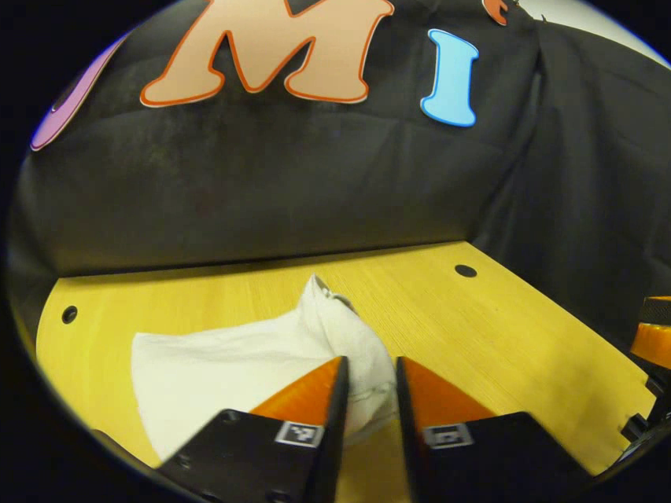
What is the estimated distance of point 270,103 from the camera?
0.259 metres

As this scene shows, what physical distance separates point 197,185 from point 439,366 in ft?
1.329

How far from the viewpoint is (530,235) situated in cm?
51.1

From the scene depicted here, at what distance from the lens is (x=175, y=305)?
13.03 inches

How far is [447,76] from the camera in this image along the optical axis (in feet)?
0.951

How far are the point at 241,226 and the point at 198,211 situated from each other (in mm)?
73

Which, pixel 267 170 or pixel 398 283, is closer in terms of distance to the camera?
pixel 267 170

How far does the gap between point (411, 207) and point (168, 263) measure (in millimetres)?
454

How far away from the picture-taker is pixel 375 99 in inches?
11.52

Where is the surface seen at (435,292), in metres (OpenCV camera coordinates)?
(0.165, 0.079, 0.389)

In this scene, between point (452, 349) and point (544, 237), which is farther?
point (544, 237)

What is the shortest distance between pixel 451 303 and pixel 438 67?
1.470 ft

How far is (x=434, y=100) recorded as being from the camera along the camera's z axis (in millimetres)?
314

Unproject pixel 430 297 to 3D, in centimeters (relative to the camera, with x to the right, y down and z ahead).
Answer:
(15.2, 8.5, 37.8)

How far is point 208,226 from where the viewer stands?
34.6cm

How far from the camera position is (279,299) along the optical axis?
0.366 meters

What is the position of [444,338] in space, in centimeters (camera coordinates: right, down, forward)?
(14.1, 13.3, 29.4)

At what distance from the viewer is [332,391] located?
0.309 feet

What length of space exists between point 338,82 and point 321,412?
367 millimetres

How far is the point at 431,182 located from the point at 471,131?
143 mm

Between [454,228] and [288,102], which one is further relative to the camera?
[454,228]
